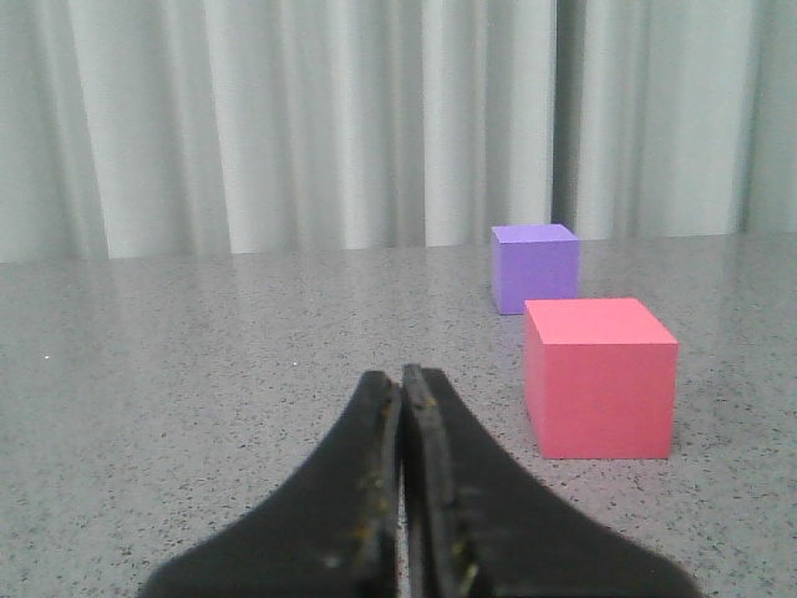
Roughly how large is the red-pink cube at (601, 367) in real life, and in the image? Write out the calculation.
Real size ≈ 8.1 cm
Edges: (601, 299), (601, 457)
Size in pixels = 457 - 299 = 158 px
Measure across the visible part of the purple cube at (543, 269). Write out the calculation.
Real size ≈ 6.4 cm
Edges: (493, 269), (577, 269)
Size in pixels = 577 - 493 = 84 px
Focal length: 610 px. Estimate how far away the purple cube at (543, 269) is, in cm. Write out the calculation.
Depth = focal length * real size / size in pixels = 610 * 6.4 / 84 = 46.5 cm
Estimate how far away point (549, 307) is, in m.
0.32
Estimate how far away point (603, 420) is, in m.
0.29
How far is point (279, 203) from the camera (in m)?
0.72
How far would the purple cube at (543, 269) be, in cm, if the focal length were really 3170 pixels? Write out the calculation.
Depth = focal length * real size / size in pixels = 3170 * 6.4 / 84 = 241.5 cm
